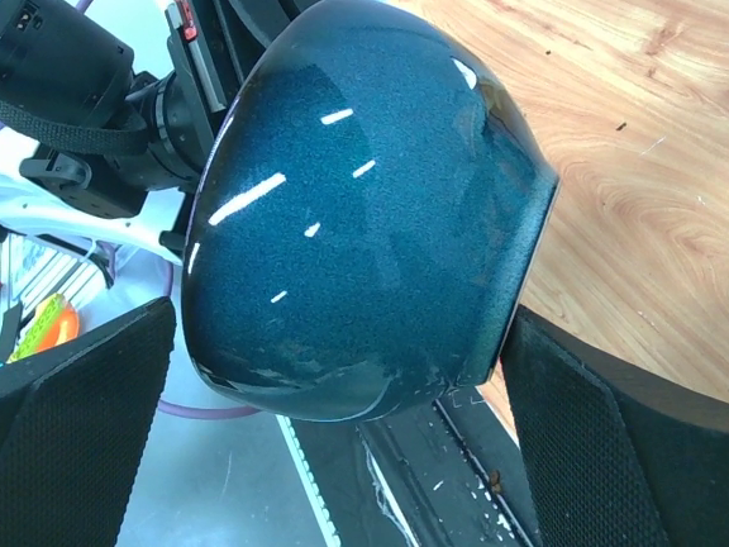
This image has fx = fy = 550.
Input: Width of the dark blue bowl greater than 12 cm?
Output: No.
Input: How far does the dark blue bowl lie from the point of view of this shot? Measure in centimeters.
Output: The camera sees the dark blue bowl at a depth of 10.8 cm.
